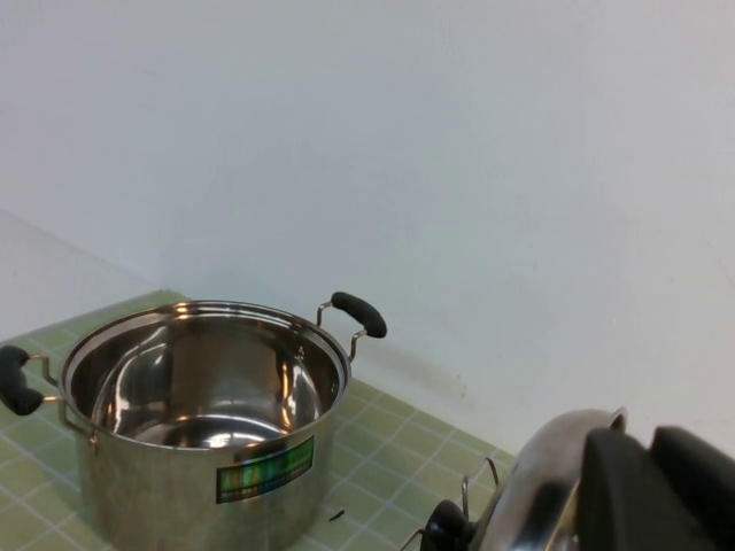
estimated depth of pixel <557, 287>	623 mm
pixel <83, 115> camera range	909 mm
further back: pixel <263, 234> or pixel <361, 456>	pixel <263, 234>
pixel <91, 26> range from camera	840 mm
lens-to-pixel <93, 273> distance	919 mm
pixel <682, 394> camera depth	593 mm
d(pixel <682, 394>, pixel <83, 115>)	774 mm
